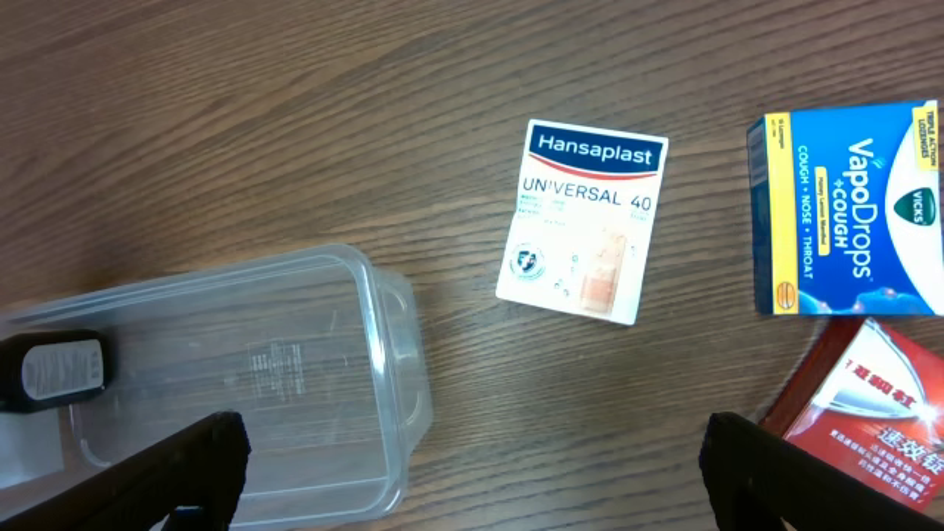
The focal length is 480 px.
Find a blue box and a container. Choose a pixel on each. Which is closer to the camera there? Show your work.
Blue box: pixel (844, 161), depth ~ 25.2 cm
Container: pixel (273, 338), depth ~ 34.2 cm
Compare the depths: 25.2 < 34.2
Answer: blue box
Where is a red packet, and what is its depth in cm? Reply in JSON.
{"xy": [857, 412], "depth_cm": 24.5}
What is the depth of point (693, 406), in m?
0.288
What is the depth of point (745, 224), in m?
0.286
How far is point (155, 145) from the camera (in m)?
0.374
